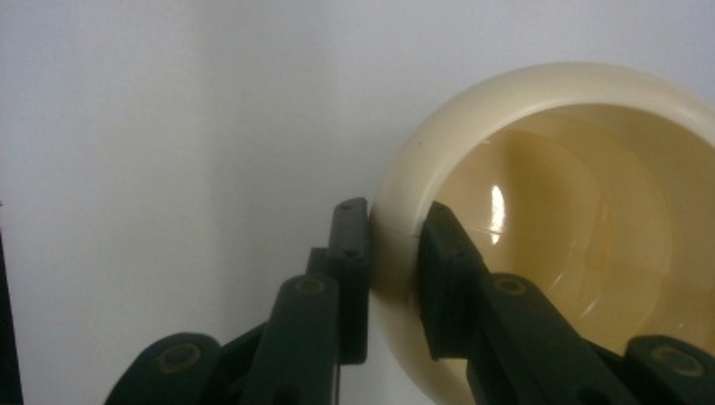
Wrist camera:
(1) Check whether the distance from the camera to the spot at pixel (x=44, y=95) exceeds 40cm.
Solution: nope
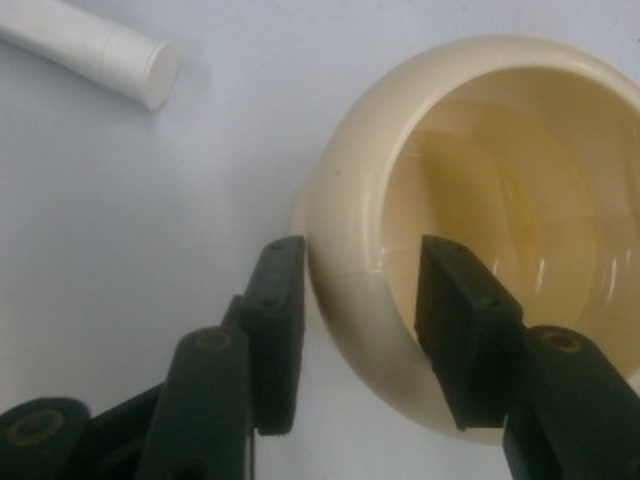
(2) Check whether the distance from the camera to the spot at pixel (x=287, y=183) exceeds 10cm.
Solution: yep
